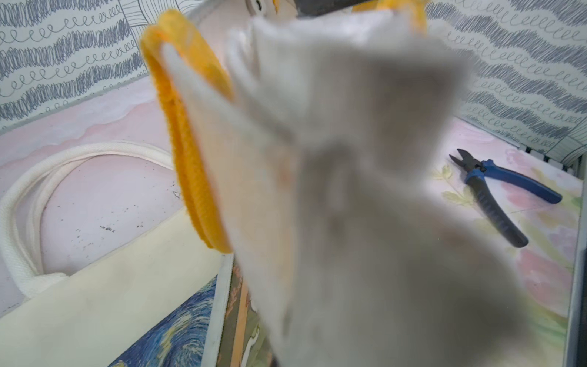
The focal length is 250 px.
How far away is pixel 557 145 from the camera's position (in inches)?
17.14

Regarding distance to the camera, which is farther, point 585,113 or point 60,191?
point 585,113

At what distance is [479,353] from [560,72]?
21.13 inches

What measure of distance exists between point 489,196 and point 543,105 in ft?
0.826

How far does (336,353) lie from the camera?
0.227 feet

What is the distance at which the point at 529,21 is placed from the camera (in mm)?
369

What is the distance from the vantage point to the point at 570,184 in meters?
0.367

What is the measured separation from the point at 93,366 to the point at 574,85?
71.0cm

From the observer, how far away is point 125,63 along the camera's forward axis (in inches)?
19.18

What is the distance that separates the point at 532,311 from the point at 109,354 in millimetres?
420

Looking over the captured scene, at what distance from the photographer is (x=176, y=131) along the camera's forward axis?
0.311 ft

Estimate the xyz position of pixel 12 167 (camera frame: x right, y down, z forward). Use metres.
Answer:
(-0.374, -0.020, 0.358)

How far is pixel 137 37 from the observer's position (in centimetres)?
47.7

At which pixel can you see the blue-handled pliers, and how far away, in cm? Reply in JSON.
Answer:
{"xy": [476, 179], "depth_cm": 34.6}

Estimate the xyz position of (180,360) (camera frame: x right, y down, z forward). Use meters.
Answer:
(-0.099, 0.145, 0.234)

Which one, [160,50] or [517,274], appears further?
[517,274]

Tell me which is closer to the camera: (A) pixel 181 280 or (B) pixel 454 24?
(A) pixel 181 280

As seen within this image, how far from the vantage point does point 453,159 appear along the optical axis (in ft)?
1.244
